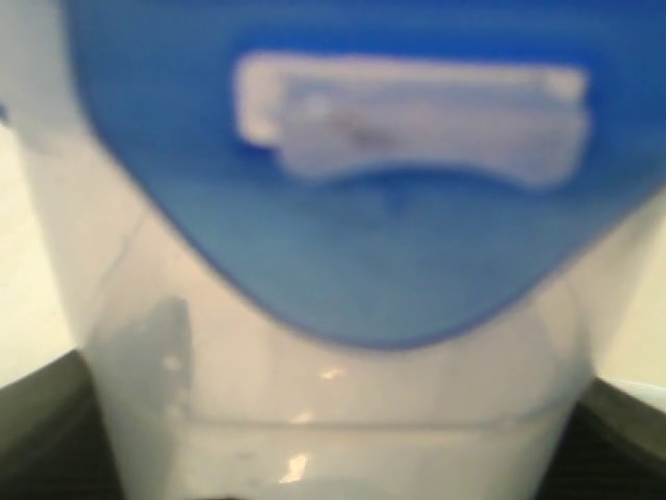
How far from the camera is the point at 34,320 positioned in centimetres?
24.2

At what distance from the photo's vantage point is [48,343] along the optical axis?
23.1 centimetres

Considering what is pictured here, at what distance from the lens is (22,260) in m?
0.280
